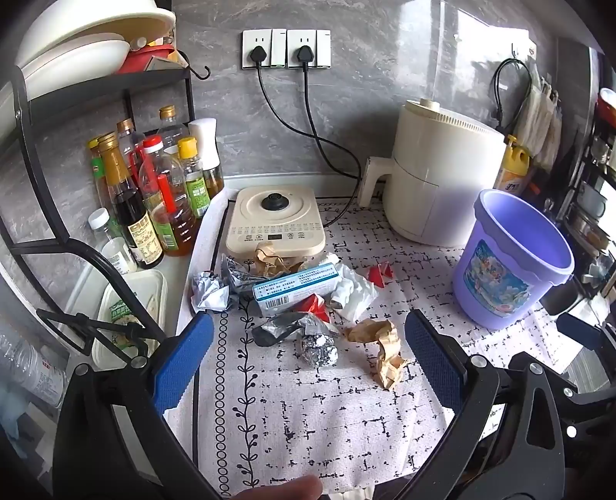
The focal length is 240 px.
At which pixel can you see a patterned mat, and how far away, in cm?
(327, 403), 22.7 cm

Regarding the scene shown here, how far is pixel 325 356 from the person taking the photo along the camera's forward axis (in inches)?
9.44

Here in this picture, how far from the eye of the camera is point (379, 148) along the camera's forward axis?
0.516 m

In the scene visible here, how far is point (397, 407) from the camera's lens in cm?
21.8

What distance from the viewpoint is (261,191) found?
0.517m

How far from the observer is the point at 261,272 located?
0.341 metres

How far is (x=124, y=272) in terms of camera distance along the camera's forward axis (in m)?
0.330

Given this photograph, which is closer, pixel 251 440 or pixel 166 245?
pixel 251 440

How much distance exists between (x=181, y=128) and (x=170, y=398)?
0.471m

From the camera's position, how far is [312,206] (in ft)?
1.562

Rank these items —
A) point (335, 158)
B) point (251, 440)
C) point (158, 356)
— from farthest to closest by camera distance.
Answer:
point (335, 158), point (251, 440), point (158, 356)

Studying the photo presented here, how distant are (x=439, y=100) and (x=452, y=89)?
56mm

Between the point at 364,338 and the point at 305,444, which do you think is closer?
the point at 305,444

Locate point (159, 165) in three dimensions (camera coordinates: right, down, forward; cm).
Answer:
(-22.8, -12.4, 29.8)

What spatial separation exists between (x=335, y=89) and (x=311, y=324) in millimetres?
453

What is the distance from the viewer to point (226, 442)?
18.1cm

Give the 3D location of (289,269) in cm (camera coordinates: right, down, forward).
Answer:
(-2.6, 3.3, 33.1)

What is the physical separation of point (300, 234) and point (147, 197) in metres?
0.270

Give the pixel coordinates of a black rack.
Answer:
[107, 82]
